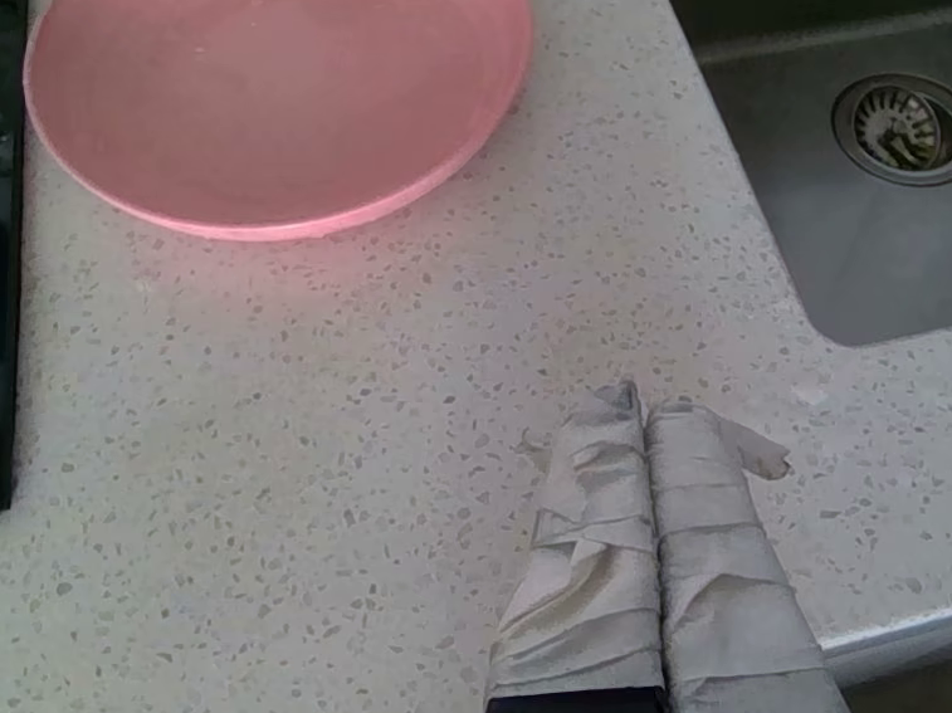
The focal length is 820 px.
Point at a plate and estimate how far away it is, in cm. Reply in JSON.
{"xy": [277, 105], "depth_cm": 34.2}
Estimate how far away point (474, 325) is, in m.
0.307
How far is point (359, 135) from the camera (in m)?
0.332
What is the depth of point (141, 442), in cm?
28.3
